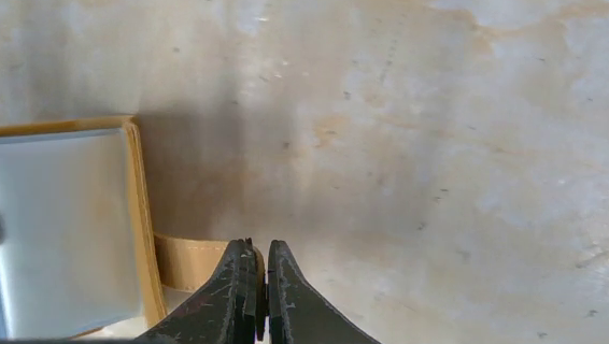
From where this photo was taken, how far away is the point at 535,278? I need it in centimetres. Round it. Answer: 16 cm.
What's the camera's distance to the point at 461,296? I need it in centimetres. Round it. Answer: 17 cm.
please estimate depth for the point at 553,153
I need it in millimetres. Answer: 154 mm.
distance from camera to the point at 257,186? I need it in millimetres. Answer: 197 mm.
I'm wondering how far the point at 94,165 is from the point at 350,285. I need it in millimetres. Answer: 118 mm.
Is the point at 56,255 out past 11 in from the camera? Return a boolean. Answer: False
